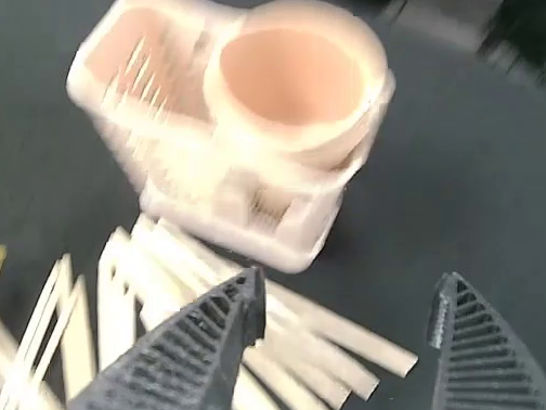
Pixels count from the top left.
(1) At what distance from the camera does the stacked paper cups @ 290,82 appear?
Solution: 28.5 cm
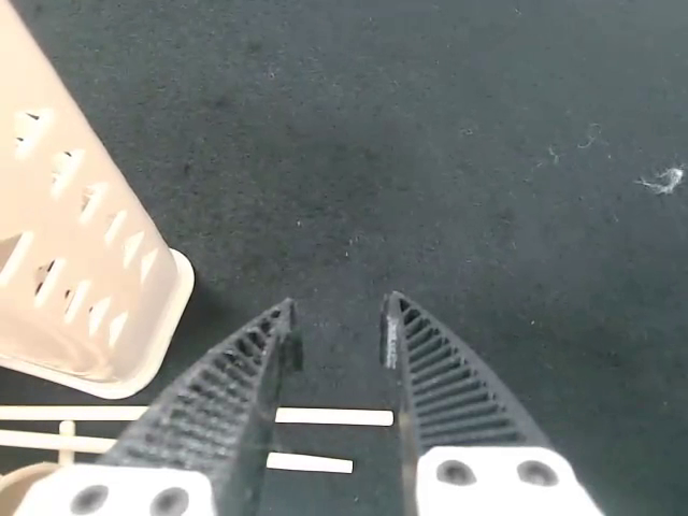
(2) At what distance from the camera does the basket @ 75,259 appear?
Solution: 14.0 cm
